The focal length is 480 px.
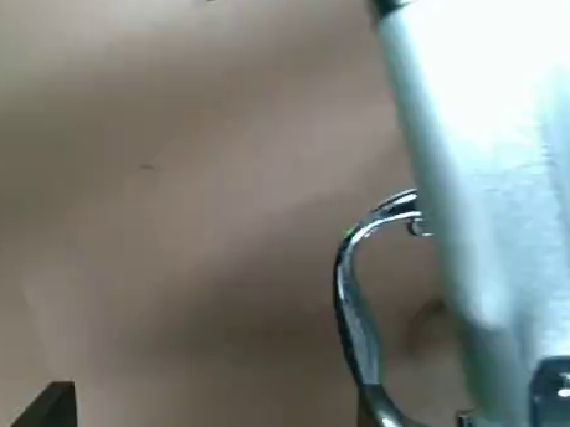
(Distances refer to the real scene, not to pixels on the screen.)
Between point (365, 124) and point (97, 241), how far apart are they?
257 mm

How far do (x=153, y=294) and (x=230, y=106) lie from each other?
0.591ft

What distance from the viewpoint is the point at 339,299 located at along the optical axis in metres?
0.35

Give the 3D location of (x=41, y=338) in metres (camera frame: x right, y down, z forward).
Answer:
(-0.240, 0.123, 0.451)

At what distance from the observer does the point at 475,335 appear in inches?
4.71

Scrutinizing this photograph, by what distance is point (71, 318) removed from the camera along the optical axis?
1.454ft

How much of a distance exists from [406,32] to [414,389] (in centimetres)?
34.2

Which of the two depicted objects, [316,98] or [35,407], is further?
[316,98]

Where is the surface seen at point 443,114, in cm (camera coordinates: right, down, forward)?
(3.6, -2.3, 11.5)

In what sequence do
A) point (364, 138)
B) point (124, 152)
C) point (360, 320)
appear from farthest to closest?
point (124, 152), point (364, 138), point (360, 320)

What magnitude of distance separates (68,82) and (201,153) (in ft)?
0.47

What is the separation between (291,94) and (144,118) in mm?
129

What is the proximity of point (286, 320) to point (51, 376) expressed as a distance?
248mm

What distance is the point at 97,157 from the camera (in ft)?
1.39

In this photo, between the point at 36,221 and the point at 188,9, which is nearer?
the point at 188,9

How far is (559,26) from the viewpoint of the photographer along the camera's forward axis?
108 millimetres

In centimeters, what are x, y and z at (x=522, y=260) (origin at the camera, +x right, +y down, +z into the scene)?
(5.4, 1.1, 11.3)

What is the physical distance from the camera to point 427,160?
0.389ft

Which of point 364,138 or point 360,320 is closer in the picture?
point 360,320

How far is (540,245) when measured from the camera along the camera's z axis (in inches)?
4.41

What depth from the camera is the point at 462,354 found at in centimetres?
12.6

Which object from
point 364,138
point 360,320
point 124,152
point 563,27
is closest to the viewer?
point 563,27

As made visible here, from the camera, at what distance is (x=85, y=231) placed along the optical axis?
43.3 cm
